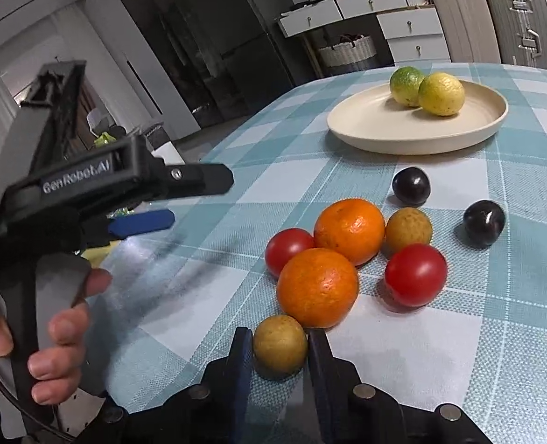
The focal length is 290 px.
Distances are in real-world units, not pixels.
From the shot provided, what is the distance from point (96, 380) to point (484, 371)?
0.269 metres

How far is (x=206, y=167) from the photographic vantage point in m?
0.153

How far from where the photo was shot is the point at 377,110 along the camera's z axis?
12.77 inches

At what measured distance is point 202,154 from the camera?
2.336m

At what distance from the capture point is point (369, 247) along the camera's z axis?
0.467ft

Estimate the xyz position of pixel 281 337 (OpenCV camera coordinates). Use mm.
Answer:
(3, 48, 112)

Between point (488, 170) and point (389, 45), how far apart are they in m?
1.613

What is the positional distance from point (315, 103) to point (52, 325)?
47.9 cm

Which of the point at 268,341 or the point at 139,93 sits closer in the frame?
the point at 268,341

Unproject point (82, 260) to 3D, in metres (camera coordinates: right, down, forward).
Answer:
(-0.114, 0.018, 0.143)

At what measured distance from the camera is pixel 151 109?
301.0 centimetres

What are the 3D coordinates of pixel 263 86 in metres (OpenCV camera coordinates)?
(-0.079, -1.040, 2.022)

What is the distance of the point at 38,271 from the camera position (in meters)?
0.118

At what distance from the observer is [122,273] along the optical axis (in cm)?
30.0

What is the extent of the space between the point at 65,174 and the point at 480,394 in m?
0.194

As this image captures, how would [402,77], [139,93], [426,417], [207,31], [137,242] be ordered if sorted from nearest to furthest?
[426,417], [402,77], [137,242], [207,31], [139,93]

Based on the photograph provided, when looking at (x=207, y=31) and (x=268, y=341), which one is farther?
(x=207, y=31)

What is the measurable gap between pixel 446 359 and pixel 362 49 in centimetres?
182.1

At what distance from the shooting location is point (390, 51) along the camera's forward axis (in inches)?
53.75

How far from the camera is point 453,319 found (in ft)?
0.355

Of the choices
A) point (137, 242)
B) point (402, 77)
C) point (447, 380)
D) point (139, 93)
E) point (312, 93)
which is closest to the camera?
point (447, 380)

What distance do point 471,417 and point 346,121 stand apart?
0.999ft

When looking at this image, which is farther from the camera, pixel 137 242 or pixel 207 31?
pixel 207 31
